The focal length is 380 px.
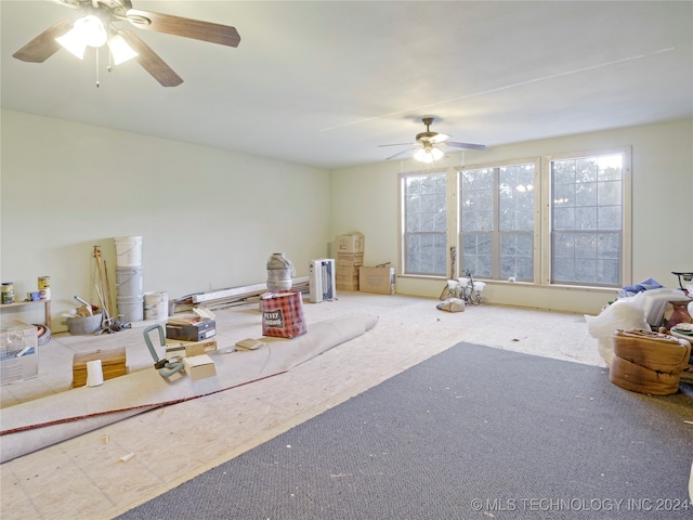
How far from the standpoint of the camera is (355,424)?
2426mm

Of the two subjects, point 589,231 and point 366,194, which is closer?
point 589,231

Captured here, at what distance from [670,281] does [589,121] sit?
7.97ft

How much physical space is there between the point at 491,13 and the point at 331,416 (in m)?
2.89

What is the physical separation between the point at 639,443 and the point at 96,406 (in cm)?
329

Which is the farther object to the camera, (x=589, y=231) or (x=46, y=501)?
(x=589, y=231)

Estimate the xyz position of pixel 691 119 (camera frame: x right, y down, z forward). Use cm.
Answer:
(452, -184, 494)

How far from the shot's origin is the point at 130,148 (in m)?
5.50

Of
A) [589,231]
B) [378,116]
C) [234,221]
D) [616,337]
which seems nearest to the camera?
[616,337]

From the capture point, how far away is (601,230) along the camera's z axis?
5.72 meters

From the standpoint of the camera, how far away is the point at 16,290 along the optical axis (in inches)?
178

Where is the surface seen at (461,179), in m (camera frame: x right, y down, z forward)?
(2.15, -1.50, 7.03)

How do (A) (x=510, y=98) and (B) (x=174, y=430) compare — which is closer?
(B) (x=174, y=430)

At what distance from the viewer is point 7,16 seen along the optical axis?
2.51 meters

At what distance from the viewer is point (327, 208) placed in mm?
8797

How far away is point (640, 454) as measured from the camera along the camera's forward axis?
6.74ft

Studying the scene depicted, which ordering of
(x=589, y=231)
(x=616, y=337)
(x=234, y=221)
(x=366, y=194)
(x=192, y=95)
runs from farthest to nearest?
(x=366, y=194) → (x=234, y=221) → (x=589, y=231) → (x=192, y=95) → (x=616, y=337)

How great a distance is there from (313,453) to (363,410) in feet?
1.98

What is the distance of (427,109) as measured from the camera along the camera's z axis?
14.9ft

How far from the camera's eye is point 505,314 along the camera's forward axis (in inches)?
224

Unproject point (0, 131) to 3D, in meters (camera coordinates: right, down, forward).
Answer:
(-4.02, -1.49, 4.39)

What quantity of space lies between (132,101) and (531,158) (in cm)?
574

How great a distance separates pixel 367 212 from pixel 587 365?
5472 millimetres
